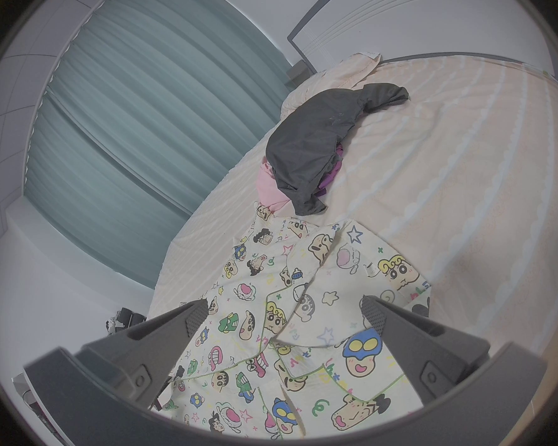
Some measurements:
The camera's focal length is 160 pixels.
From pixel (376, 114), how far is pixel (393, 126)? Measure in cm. 9.3 centimeters
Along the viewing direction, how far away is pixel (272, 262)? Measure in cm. 29.1 centimeters
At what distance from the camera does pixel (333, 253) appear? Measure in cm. 22.3 centimeters
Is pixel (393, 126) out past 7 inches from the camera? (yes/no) yes
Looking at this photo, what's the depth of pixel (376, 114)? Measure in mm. 331 millimeters
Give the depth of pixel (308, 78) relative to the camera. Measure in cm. 102.5 centimeters
